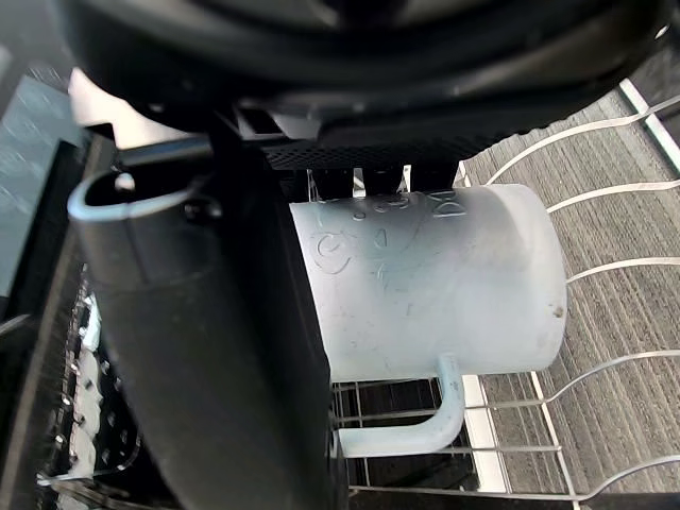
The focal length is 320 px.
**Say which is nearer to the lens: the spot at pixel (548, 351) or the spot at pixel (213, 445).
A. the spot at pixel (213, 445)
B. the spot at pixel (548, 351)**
A

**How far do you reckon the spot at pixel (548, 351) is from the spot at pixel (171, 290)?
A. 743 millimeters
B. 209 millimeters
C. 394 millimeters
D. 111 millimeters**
D

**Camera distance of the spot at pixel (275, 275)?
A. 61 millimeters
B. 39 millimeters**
A

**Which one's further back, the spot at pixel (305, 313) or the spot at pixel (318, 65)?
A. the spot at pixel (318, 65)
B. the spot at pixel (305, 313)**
B

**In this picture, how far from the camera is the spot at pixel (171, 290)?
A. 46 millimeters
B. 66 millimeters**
A

